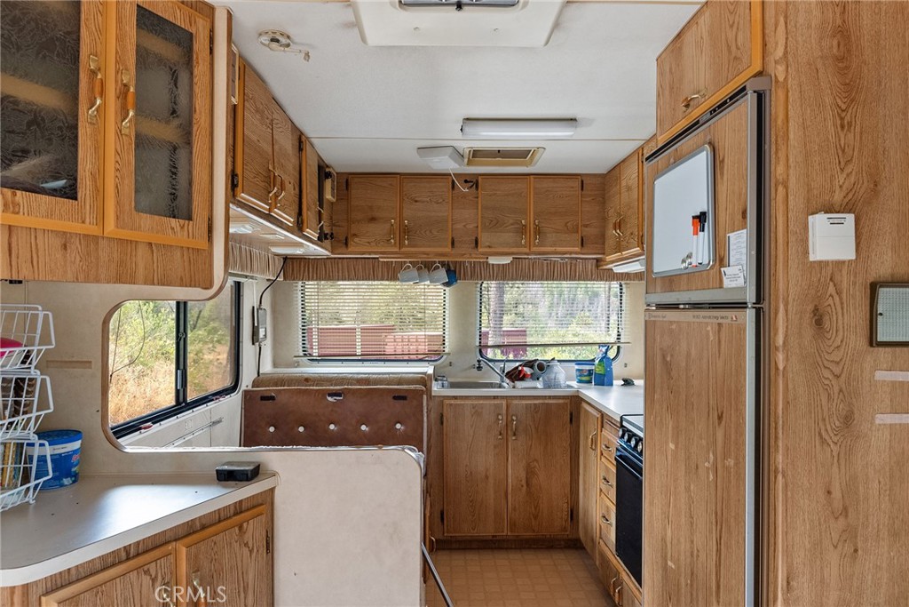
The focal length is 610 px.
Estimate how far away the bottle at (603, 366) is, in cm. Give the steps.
Endpoints: (603, 346), (603, 386)
Physical span ≈ 21.6 cm
Span in the image = 386 − 346 = 40 px
Depth = focal length × physical span / span in the image = 610 × 21.6 / 40 = 329.4 cm
